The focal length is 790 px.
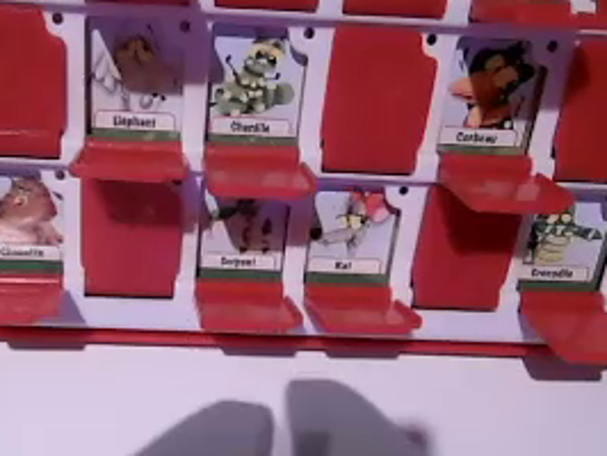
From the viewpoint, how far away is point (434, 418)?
243 millimetres

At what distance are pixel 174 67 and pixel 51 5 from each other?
0.03m

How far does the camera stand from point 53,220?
0.21 m

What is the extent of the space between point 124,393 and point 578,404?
5.52 inches

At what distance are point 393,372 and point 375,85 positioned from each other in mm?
88

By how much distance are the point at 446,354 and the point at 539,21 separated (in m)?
0.10

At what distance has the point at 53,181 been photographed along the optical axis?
0.691 feet

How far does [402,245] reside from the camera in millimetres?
235

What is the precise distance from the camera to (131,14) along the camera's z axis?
0.20 m

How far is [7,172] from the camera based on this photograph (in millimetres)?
208

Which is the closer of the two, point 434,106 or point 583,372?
point 434,106

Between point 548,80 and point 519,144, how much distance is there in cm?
1.7

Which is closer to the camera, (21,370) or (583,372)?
(21,370)

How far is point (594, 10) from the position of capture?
22.2 centimetres

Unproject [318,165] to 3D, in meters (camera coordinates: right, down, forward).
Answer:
(0.004, -0.017, 0.223)

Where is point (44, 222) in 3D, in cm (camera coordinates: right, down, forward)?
(-7.2, -0.2, 21.5)

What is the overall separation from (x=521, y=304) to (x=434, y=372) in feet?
0.11

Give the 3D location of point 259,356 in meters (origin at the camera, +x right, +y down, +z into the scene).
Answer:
(-0.013, 0.040, 0.243)

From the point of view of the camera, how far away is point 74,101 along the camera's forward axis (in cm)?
20.5

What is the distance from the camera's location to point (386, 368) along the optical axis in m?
0.25
